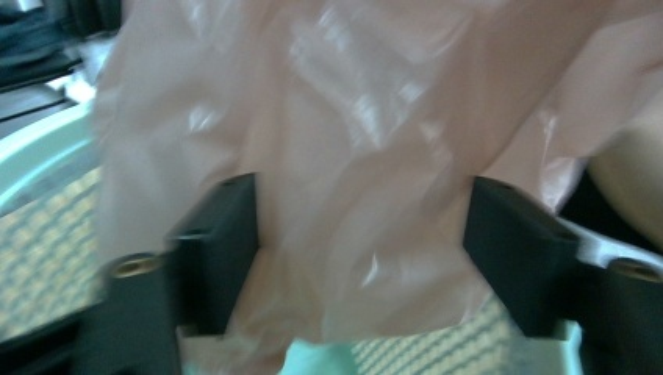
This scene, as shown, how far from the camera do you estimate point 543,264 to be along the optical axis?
2.83 inches

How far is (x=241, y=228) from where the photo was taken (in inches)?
3.53

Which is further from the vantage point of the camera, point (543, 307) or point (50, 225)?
point (50, 225)

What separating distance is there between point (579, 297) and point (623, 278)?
1.0 cm

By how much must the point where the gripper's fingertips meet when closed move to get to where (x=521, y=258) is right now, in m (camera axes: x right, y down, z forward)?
(0.034, 0.009, -0.035)

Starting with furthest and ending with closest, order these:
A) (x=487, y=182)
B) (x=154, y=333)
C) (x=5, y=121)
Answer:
(x=5, y=121) > (x=487, y=182) > (x=154, y=333)

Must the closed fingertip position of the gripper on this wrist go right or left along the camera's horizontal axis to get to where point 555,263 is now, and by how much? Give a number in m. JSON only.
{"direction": "right", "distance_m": 0.037}

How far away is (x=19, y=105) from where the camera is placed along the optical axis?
1.38 meters

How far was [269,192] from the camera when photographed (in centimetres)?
11.3

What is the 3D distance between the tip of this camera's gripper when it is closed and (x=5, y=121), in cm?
176.0

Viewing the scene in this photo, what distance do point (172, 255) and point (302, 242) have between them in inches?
1.90

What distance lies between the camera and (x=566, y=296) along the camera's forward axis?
72mm

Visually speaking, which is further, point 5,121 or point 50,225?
point 5,121

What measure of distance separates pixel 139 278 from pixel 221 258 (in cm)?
1.7

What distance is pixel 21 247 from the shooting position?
0.540 ft

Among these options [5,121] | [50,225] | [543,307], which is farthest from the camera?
[5,121]

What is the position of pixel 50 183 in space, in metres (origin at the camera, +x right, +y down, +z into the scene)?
(-0.145, -0.002, 0.174)

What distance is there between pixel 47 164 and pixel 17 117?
165.0cm

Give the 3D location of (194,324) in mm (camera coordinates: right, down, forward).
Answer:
(-30, 30, 75)

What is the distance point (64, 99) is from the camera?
1.46 meters

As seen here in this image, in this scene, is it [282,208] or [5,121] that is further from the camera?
[5,121]

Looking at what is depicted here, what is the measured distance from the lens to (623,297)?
5.9 centimetres

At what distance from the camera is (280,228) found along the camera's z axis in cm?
11.2

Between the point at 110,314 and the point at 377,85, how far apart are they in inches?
3.36

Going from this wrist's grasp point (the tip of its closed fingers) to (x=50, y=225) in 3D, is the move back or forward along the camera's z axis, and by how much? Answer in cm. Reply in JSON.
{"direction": "forward", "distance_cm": 6.5}

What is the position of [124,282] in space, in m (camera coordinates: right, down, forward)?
(-0.038, 0.017, 0.062)

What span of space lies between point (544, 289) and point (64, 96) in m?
1.88
